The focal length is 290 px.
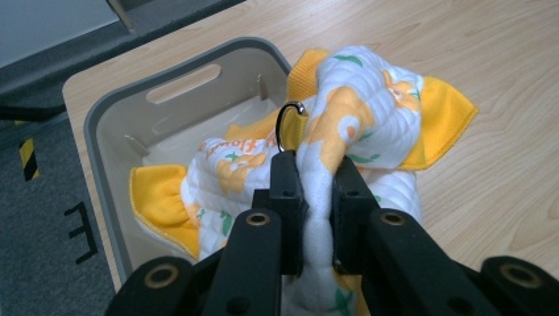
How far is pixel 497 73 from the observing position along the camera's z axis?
0.361 metres

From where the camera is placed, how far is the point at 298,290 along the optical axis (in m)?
0.083

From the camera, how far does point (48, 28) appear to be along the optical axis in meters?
1.150

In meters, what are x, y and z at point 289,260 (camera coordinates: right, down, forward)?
(0.003, 0.029, 0.081)

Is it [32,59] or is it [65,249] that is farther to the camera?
[32,59]

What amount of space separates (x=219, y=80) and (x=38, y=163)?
1104 millimetres

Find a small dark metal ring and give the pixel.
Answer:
(288, 119)

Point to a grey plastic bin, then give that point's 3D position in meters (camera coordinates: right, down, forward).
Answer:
(111, 112), at (-0.166, -0.045, 0.280)

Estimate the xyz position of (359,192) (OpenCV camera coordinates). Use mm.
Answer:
(22, 10, 80)

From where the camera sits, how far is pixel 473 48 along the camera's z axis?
38.1cm

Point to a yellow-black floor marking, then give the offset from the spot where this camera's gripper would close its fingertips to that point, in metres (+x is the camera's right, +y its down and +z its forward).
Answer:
(28, 158), offset (-0.950, -0.006, 0.948)

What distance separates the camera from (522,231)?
278 mm

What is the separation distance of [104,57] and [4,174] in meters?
0.588

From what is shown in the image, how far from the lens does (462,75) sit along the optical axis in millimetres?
363

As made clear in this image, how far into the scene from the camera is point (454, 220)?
0.942 feet

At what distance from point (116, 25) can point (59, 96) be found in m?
0.400

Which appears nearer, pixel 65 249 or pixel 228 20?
pixel 228 20

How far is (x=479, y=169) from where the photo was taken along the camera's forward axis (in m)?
0.308

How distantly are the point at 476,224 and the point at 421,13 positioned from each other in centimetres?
30.7

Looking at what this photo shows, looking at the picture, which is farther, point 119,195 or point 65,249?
point 65,249
